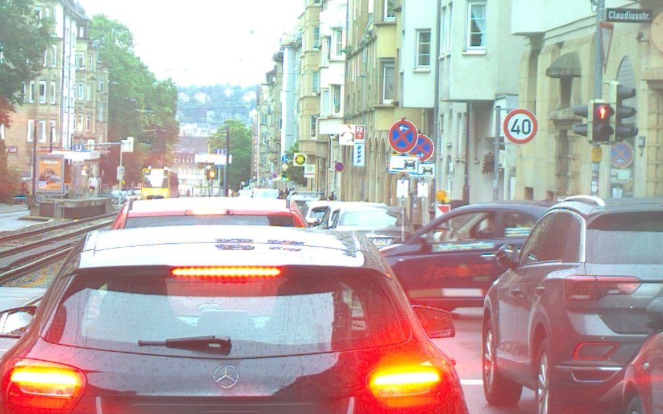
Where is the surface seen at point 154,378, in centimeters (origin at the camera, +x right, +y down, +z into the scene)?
(-58, 56, 758)

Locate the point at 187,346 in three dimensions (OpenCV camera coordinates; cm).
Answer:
(-47, 46, 756)

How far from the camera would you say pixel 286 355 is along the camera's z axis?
7.63m

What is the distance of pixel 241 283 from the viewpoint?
25.7 feet

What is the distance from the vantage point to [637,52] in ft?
128

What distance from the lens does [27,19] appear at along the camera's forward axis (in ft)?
254

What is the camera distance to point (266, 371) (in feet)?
24.9

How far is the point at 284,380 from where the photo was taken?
7587 mm

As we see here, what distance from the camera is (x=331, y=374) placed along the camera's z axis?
7.62 metres

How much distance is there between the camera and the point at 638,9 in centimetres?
3929

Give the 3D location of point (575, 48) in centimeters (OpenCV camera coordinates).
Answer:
(493, -318, 4674)

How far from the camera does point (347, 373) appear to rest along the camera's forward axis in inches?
299

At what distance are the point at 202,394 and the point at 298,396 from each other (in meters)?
0.32

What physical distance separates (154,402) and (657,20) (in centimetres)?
2552

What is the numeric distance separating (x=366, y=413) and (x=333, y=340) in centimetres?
27
